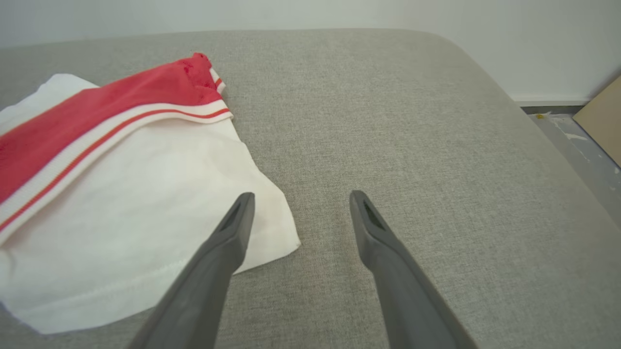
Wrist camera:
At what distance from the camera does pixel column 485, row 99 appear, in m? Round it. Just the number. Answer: 0.25
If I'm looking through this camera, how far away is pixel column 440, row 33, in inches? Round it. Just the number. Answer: 21
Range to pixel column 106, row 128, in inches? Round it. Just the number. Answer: 5
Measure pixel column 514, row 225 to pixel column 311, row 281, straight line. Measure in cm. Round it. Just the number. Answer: 15
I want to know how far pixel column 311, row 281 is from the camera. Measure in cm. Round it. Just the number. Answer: 14
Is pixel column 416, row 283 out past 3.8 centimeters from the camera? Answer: Yes
